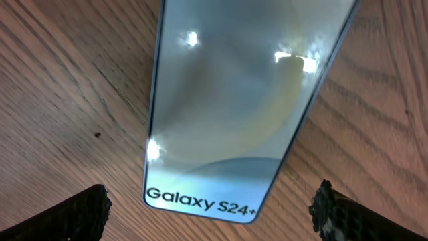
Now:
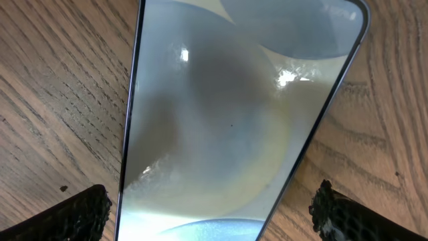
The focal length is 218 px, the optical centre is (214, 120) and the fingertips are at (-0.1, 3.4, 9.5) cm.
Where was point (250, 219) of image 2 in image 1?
[267, 158]
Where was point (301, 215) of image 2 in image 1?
[315, 157]
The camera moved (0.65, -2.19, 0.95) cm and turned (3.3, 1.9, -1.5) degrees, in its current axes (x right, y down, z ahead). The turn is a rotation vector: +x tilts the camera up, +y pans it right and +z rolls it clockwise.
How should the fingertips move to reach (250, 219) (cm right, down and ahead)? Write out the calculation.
Same point in image 1: (267, 158)
Lens distortion: small
With the camera's turn undone = (267, 158) rotated by (-3.3, -1.9, 1.5) degrees = (259, 172)
Parallax in y = 172 - 219 = -47 px
Pixels from centre = 172 - 120 = 52 px
Depth = (focal length * move down - pixels from centre * move ahead) / parallax = (218 * (-2.19) - 52 * 0.95) / (-47) = (-477.42 - 49.4) / (-47) = -526.82 / (-47) = 11.2 cm
Right of the camera = (x - centre x) * depth / focal length = (250 - 214) * 11.2 / 218 = 1.8 cm
Down from the camera = (y - centre y) * depth / focal length = (219 - 120) * 11.2 / 218 = 5.1 cm
From the fingertips = (right, down, depth) - fingertips = (1.8, 5.1, 11.2) - (-0.1, 3.4, 9.5) = (1.9, 1.7, 1.7) cm
Between the fingers? no
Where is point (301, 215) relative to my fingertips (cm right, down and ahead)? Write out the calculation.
Same point in image 1: (315, 157)
Lens distortion: small
With the camera's turn undone = (315, 157) rotated by (-3.3, -1.9, 1.5) degrees = (306, 172)
Parallax in y = 172 - 215 = -43 px
Pixels from centre = 172 - 120 = 52 px
Depth = (focal length * move down - pixels from centre * move ahead) / parallax = (218 * (-2.19) - 52 * 0.95) / (-43) = (-477.42 - 49.4) / (-43) = -526.82 / (-43) = 12.3 cm
Right of the camera = (x - centre x) * depth / focal length = (301 - 214) * 12.3 / 218 = 4.9 cm
Down from the camera = (y - centre y) * depth / focal length = (215 - 120) * 12.3 / 218 = 5.4 cm
From the fingertips = (right, down, depth) - fingertips = (4.9, 5.4, 12.3) - (-0.1, 3.4, 9.5) = (5.0, 2.0, 2.8) cm
Between the fingers? no
